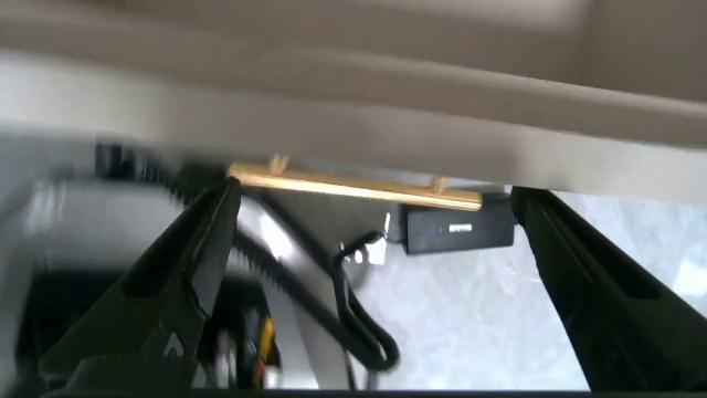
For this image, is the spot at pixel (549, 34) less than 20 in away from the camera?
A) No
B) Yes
B)

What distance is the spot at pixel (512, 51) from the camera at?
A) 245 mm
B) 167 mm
A)

